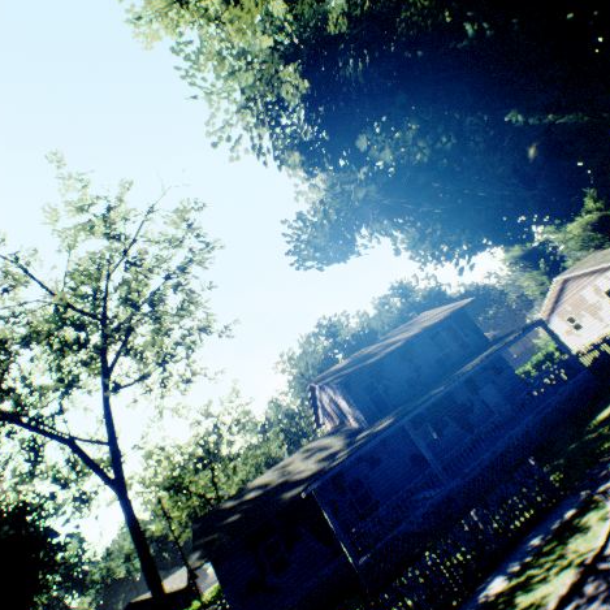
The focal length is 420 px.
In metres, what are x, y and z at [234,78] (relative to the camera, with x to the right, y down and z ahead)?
(-3.13, -10.37, 18.49)

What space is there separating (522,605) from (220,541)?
15643 millimetres

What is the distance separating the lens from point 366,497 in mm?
22845

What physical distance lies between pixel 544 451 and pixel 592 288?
21.8 metres

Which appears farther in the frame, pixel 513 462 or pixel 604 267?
pixel 604 267

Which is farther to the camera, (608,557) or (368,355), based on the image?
(368,355)

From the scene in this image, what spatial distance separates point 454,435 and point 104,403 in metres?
22.7

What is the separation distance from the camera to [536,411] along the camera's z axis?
65.4 feet

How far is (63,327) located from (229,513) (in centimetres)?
1460

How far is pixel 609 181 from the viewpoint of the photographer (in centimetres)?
2074

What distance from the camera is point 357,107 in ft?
61.8

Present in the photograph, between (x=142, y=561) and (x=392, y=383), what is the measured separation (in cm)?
1861

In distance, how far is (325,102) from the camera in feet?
59.2

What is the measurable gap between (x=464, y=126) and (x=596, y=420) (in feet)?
42.6

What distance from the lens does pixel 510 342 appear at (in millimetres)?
21565

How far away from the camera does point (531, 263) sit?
45.7 meters

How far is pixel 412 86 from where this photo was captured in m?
17.4

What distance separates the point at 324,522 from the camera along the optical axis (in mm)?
21967

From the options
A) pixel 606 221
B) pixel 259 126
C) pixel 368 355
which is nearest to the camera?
pixel 259 126

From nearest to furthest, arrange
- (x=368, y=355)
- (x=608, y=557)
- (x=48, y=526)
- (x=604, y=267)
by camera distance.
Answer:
(x=608, y=557) → (x=368, y=355) → (x=604, y=267) → (x=48, y=526)

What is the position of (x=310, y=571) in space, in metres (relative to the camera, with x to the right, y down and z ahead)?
(0.40, 12.58, 21.03)

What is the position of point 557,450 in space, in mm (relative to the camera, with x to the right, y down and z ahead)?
(10241, 5816, 16522)

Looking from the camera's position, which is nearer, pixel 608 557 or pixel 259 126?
pixel 608 557
